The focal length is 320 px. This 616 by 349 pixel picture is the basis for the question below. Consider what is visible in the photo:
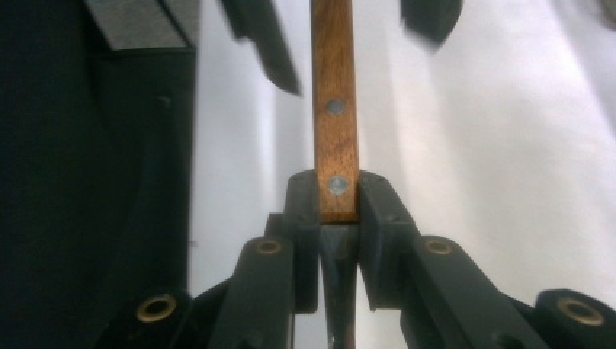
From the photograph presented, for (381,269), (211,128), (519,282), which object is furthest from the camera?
(211,128)

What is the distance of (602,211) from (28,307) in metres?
0.271

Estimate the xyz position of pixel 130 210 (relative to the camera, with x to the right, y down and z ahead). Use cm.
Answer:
(-10.0, 2.0, 17.8)

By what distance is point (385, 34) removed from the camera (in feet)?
0.606

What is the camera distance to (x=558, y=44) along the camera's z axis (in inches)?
7.07

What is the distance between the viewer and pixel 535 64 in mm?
176

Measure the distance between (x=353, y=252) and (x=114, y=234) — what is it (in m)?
0.141

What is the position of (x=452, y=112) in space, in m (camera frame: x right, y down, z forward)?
(0.077, -0.033, 0.168)

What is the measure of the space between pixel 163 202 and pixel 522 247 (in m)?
0.186

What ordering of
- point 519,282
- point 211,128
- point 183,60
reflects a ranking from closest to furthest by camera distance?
point 519,282 < point 211,128 < point 183,60

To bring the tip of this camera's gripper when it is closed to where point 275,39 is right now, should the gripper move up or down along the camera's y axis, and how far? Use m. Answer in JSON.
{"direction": "up", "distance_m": 0.042}

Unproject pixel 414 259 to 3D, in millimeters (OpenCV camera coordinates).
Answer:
(23, 18, 67)

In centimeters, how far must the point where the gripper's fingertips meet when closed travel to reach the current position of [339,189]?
2.7

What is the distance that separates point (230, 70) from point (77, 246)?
121 mm

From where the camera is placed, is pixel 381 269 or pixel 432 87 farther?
pixel 432 87

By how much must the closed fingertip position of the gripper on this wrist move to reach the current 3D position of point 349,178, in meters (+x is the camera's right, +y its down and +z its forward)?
(0.002, -0.006, -0.027)

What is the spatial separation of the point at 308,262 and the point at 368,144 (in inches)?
3.96

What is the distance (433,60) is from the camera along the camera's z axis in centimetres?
17.8

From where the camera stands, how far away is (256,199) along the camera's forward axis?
15.5 centimetres

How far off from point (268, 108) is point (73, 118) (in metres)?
0.114

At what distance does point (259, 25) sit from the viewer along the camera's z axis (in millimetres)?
81

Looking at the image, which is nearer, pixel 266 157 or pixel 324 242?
pixel 324 242

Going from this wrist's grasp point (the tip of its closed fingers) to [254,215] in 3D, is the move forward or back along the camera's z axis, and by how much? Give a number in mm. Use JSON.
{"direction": "forward", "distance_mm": 40}

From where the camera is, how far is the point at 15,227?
15.1cm

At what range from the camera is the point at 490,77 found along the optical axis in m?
0.174

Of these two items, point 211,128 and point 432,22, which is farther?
point 211,128

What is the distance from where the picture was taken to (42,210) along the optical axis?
0.156m
